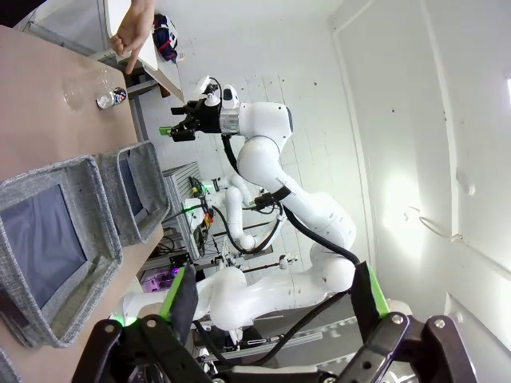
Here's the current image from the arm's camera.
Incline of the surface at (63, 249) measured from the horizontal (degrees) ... 3 deg
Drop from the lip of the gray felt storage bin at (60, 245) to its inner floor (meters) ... 0.08 m
